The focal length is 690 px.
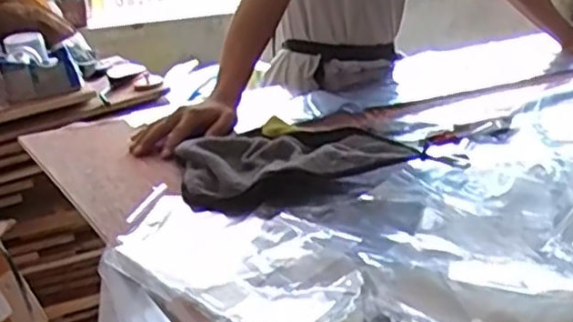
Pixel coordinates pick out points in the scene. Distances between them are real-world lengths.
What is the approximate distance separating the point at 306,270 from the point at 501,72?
983 mm

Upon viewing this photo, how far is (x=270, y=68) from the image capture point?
1.25 meters

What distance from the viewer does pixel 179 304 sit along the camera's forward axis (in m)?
0.56

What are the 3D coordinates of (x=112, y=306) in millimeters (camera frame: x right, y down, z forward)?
(-164, 137, 655)

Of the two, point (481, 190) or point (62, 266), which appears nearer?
point (481, 190)

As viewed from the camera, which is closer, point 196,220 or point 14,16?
point 196,220

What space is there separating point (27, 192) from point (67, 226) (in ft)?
0.45

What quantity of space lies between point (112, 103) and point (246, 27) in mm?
643

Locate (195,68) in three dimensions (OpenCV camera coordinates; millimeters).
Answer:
(-333, -337, 2502)

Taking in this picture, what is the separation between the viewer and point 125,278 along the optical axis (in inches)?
25.30

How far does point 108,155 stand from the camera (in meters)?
0.93

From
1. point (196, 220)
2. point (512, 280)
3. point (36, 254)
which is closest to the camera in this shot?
point (512, 280)

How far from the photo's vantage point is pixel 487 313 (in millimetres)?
512

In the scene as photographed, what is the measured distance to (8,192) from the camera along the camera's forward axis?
1.48 metres

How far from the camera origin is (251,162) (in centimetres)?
80.0

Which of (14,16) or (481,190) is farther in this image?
(14,16)

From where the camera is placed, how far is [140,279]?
596mm

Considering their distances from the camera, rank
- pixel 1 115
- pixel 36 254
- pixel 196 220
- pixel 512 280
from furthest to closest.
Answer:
pixel 36 254 → pixel 1 115 → pixel 196 220 → pixel 512 280

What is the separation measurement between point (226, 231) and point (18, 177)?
951 millimetres

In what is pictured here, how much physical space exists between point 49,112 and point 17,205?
0.703 ft

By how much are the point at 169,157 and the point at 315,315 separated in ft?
1.30

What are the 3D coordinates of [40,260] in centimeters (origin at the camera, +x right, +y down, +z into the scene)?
(-57.2, 23.1, 161.3)

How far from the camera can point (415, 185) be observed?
71.9 centimetres
